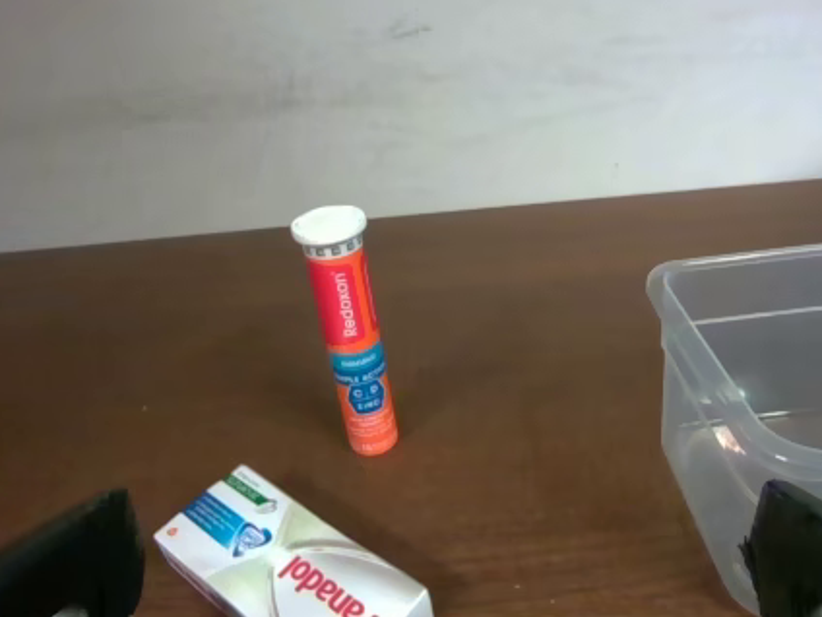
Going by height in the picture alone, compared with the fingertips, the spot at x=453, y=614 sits lower.
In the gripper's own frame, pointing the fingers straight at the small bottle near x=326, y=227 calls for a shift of 0.054 m left and 0.023 m down.
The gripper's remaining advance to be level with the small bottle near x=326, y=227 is 0.193 m.
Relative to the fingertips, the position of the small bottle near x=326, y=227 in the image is higher.
